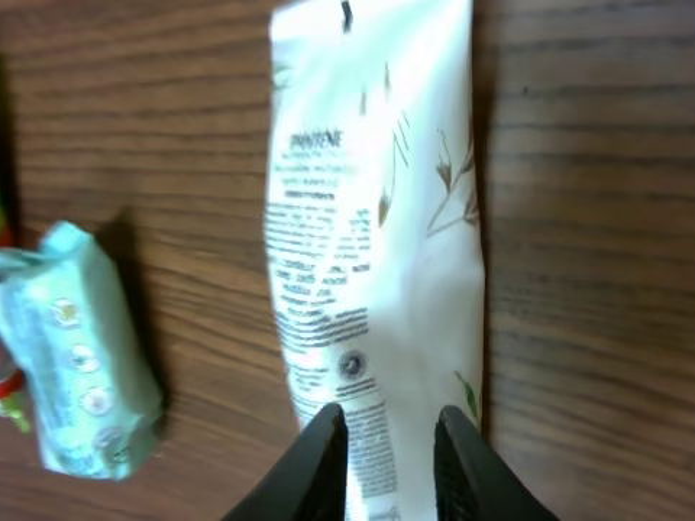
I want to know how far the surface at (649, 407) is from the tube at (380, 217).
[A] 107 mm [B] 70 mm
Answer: [A] 107 mm
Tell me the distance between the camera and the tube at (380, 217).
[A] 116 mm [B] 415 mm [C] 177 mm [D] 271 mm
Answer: [A] 116 mm
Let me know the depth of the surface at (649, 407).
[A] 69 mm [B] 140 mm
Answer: [B] 140 mm
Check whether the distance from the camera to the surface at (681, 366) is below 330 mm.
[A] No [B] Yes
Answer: [B] Yes
